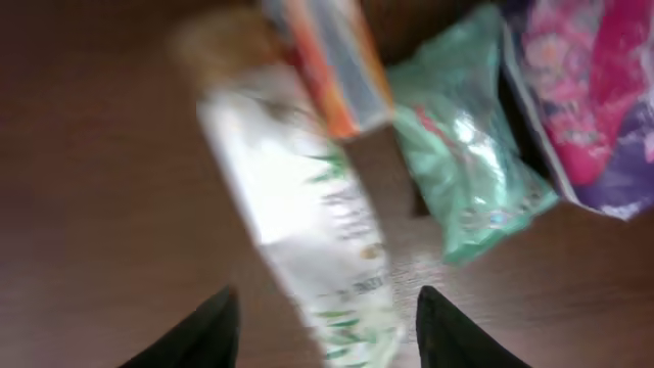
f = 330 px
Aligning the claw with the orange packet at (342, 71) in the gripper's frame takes 0.7 cm to the right and 5.6 cm up.
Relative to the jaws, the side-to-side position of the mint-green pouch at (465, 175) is 7.4 cm to the right.
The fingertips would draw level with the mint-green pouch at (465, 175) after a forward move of 8.8 cm.
